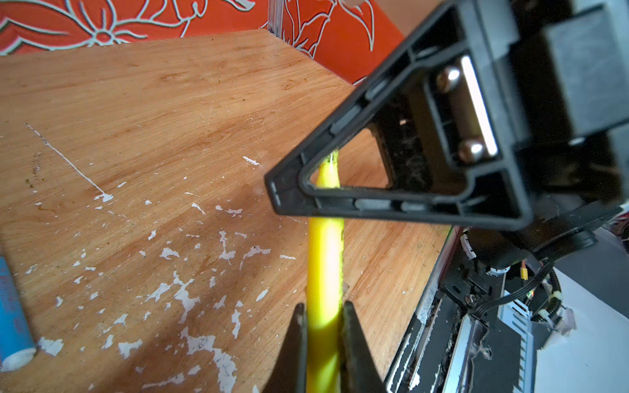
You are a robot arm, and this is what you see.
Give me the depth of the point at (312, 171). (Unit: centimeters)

8.1 centimeters

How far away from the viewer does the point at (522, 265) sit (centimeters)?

32.7 centimeters

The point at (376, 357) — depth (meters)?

0.221 meters

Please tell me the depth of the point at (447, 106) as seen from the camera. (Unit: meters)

0.071 meters

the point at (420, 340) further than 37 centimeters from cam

No

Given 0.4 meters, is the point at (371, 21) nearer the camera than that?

No

